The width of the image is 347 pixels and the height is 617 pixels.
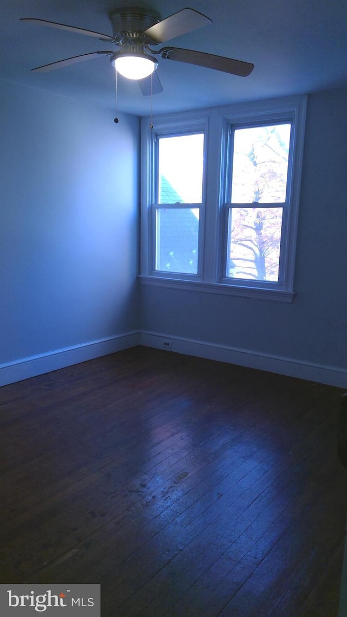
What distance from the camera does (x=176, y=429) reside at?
3.10 metres

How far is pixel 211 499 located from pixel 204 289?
2623 mm

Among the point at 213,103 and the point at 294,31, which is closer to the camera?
the point at 294,31

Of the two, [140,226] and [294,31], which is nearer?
[294,31]

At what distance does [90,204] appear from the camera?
4402mm

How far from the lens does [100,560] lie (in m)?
1.87

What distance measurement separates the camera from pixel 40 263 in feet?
13.1

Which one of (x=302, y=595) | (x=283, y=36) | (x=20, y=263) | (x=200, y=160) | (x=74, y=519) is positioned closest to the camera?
(x=302, y=595)

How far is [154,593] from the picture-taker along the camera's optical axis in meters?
1.71

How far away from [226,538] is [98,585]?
0.63 m

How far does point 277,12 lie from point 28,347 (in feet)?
10.5

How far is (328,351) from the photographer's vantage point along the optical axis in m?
3.93

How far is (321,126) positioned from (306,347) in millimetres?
1975

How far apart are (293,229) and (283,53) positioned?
1.56 m

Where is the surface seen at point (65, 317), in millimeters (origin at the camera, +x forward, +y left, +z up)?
(4309, 1079, -95)

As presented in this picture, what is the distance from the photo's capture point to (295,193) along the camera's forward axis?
393cm

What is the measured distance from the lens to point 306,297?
13.1ft

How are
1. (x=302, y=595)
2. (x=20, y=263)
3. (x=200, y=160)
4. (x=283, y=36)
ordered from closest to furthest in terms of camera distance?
(x=302, y=595) → (x=283, y=36) → (x=20, y=263) → (x=200, y=160)

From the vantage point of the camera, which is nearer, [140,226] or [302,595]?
[302,595]

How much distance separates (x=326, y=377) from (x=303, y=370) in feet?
0.72

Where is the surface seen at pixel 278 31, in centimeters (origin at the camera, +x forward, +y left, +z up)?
(249, -61, 161)

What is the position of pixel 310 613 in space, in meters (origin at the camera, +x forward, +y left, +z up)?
(1.64, -0.52, -1.16)

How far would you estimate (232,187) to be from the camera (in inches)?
173
